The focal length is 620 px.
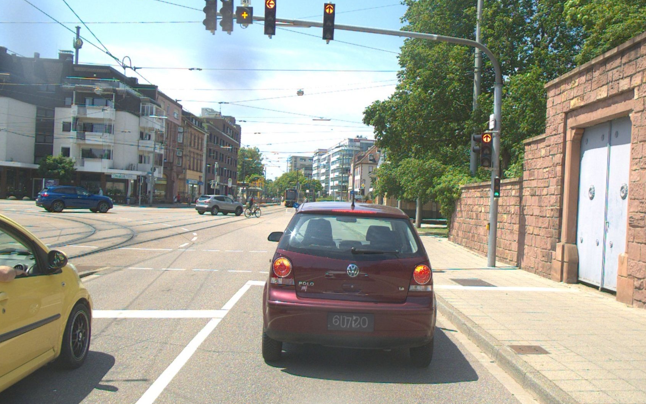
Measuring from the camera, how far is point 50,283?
16.0ft

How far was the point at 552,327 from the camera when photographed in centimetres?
713

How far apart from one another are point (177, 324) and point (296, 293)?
2.43 meters

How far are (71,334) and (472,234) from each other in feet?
53.3

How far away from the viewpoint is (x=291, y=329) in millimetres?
5348

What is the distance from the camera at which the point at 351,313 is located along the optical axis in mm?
5427

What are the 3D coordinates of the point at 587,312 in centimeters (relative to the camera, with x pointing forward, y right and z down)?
(828, 359, 143)

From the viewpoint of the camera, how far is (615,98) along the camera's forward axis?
10235 millimetres

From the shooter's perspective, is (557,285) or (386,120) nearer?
(557,285)

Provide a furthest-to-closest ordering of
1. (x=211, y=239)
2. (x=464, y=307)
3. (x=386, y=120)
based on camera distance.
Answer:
(x=386, y=120) > (x=211, y=239) > (x=464, y=307)

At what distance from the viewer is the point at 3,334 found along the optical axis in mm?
4086

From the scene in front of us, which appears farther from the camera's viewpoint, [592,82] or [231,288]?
[592,82]

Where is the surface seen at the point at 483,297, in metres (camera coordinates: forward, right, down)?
(9.54, 2.50, 1.41)

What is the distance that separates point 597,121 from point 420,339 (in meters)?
7.48

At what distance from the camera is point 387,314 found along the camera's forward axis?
5.30m

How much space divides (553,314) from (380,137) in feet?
72.8

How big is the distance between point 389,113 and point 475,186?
7.85 m

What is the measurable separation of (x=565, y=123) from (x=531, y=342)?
22.7 feet

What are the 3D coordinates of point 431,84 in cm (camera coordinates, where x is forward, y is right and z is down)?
(2450, 435, -448)

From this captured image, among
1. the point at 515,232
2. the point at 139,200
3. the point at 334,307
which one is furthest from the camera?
the point at 139,200

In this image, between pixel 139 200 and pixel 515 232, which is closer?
pixel 515 232

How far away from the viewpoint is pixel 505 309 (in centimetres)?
855

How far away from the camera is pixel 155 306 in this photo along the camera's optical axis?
27.7 ft
